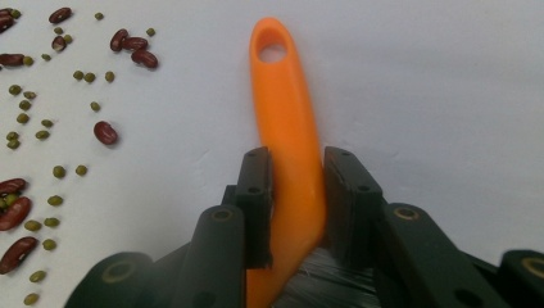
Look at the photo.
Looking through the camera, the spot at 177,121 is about 14 cm away.
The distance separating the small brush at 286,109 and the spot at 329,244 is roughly 5 cm.
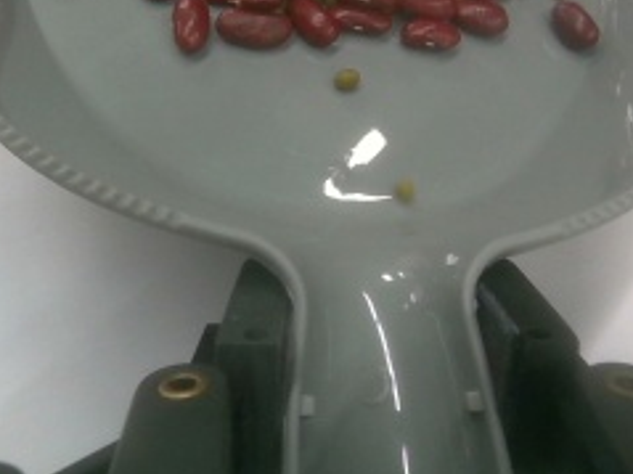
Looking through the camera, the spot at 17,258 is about 15 cm away.
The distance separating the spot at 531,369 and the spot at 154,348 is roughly 9 cm.
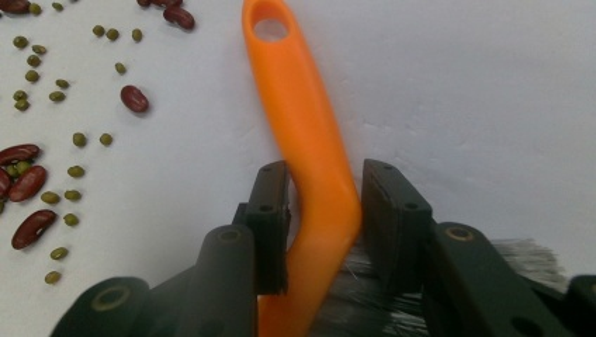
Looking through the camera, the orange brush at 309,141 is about 9 cm away.
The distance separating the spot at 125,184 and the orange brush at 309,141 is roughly 8 cm.
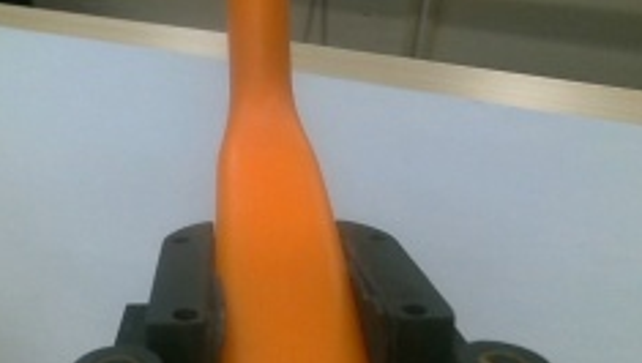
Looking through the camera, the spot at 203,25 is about 153 cm away.
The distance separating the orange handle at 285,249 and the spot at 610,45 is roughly 146 cm.
